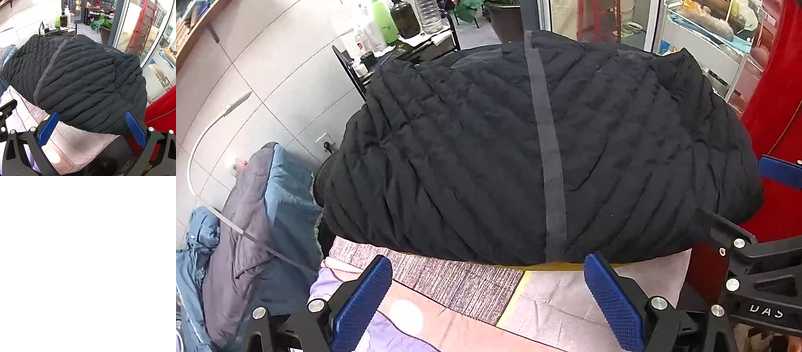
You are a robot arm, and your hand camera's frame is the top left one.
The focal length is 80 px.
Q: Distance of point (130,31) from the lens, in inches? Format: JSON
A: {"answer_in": 45.0}
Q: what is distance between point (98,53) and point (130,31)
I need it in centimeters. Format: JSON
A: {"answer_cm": 152.7}
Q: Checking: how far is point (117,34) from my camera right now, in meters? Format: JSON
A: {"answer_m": 1.191}
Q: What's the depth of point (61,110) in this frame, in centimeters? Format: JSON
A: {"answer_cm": 16.9}
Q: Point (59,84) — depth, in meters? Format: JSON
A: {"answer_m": 0.174}
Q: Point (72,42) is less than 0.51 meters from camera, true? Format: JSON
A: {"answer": true}
